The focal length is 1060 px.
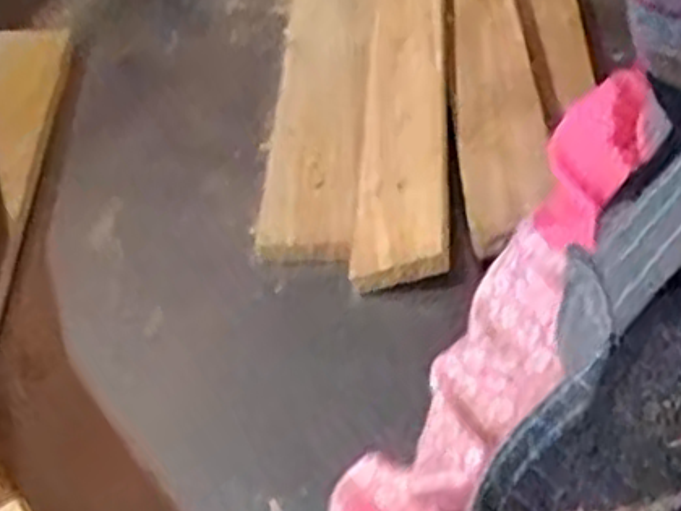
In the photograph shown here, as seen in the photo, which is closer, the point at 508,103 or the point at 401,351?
the point at 401,351

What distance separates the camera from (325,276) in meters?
0.751

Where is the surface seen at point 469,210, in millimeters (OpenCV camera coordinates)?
(92, -32, 756)

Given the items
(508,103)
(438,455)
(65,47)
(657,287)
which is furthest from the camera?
(65,47)

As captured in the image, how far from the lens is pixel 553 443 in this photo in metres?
0.287

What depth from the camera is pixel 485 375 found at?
0.415 meters

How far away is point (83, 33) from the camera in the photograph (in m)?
1.013

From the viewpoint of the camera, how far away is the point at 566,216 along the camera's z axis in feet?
1.324

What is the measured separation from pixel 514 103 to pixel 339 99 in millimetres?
140

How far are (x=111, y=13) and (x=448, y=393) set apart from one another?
0.790 meters

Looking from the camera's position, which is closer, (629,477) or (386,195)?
(629,477)

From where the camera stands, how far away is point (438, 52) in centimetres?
89.6

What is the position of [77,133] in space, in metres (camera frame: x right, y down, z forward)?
(-0.223, -0.103, 0.904)

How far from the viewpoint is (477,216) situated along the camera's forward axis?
2.488 ft

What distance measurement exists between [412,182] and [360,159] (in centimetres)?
4.7

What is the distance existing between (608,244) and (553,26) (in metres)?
0.675

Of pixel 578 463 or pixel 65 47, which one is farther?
pixel 65 47

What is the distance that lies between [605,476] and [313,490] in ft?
1.409

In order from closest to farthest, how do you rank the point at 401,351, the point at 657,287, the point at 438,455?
the point at 657,287, the point at 438,455, the point at 401,351

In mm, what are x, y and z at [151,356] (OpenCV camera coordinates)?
(-127, 68, 724)

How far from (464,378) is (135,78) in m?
0.653

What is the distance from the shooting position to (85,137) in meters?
0.908

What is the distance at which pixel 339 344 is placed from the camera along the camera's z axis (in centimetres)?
72.4
